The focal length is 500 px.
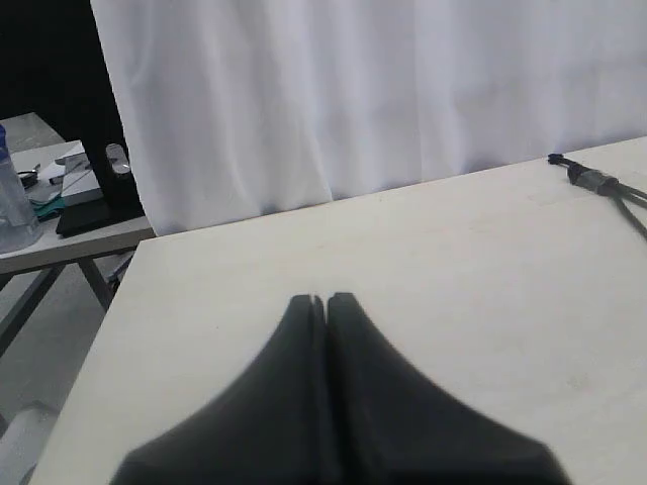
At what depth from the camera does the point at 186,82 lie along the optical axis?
60.2cm

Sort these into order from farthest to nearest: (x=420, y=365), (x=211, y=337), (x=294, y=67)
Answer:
(x=294, y=67) > (x=211, y=337) > (x=420, y=365)

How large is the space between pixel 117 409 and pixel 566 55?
66.3cm

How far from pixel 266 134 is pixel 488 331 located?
370 mm

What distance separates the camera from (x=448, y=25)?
625 millimetres

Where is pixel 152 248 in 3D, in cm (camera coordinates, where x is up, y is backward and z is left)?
(-3.8, -67.4, 22.9)

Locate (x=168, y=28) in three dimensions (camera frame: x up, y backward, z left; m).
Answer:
(0.219, -0.574, 0.176)

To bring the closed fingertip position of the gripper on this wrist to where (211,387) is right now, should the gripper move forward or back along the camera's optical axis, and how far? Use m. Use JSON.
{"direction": "forward", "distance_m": 0.293}

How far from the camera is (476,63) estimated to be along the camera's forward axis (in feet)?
2.14

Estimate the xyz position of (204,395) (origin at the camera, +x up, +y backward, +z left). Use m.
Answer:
(-0.143, -0.406, 0.095)

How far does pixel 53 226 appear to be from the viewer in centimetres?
83.3

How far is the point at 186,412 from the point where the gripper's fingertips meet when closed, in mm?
317

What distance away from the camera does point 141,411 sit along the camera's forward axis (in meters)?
0.40

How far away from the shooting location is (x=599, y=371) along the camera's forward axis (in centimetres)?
36.0

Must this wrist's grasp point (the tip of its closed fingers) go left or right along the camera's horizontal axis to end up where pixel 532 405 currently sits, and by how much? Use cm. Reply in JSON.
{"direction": "right", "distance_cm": 14.2}

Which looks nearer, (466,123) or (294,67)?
(294,67)

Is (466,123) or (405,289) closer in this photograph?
(405,289)

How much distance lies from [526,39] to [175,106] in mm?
453

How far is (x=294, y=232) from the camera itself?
639 millimetres

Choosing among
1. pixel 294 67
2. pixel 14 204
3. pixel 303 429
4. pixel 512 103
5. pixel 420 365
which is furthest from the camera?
pixel 14 204

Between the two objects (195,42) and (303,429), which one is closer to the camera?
(303,429)

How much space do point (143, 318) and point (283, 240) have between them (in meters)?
0.19

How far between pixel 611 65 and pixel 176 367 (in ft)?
2.17

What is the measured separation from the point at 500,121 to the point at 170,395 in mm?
543

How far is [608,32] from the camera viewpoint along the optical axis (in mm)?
656

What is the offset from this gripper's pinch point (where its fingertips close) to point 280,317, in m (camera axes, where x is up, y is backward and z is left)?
(-0.063, -0.362, 0.042)

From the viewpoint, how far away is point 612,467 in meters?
0.29
